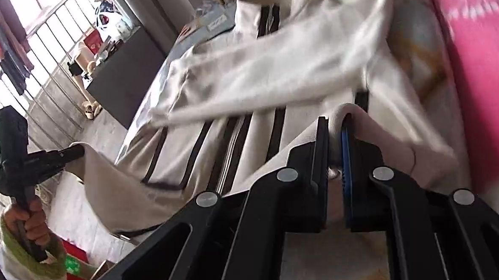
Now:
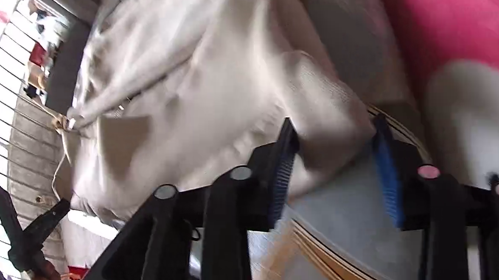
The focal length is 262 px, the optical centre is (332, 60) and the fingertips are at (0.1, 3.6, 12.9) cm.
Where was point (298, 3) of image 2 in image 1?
[420, 105]
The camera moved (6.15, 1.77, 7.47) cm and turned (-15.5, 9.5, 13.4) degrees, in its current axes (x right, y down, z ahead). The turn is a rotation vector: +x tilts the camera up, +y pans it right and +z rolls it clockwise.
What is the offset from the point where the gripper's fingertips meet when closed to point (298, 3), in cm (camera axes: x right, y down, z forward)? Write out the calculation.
Match in image 1: (420, 105)
Lens distortion: too large to triangulate
Depth ≈ 17.4 cm
Right of the camera = (x − centre x) × depth / focal length = (298 − 332) × 17.4 / 262 = -2.3 cm
Down from the camera = (y − centre y) × depth / focal length = (3 − 60) × 17.4 / 262 = -3.8 cm
Offset = (right, down, depth) − fingertips = (-2.3, -3.8, 17.4) − (0.1, 3.6, 12.9) = (-2.4, -7.4, 4.5) cm
Between the fingers? no
